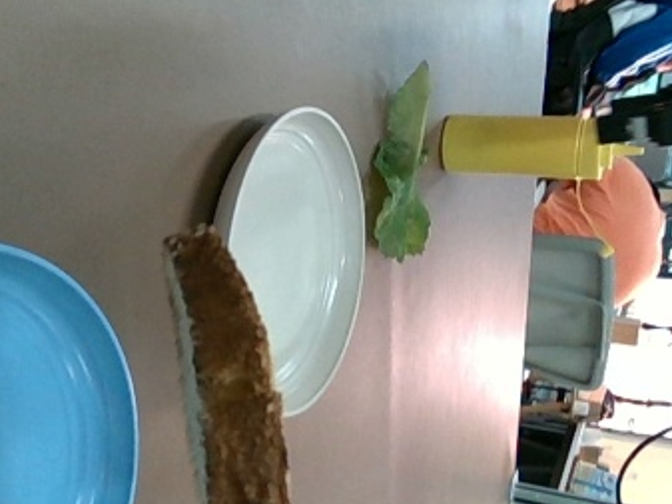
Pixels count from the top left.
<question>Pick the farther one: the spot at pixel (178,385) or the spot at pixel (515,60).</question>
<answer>spot at pixel (515,60)</answer>
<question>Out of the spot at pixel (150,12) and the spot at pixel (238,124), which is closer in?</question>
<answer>spot at pixel (150,12)</answer>
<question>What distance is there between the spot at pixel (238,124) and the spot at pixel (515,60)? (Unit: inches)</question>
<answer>33.0</answer>
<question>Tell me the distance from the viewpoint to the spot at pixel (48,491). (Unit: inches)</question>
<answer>12.9</answer>
